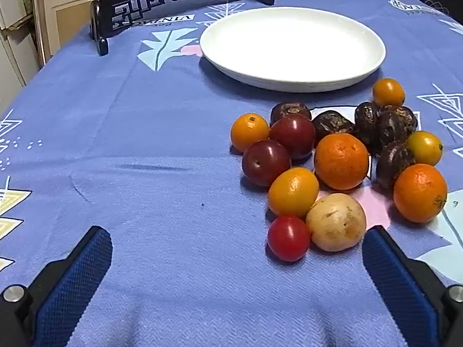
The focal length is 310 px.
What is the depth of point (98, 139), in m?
0.315
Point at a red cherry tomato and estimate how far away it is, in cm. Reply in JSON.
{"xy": [289, 235], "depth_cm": 19.2}
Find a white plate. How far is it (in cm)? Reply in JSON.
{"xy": [275, 49], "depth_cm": 44.0}
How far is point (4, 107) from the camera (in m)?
1.157
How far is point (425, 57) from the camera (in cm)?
41.7
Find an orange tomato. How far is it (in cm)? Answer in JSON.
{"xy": [250, 127], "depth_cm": 26.7}
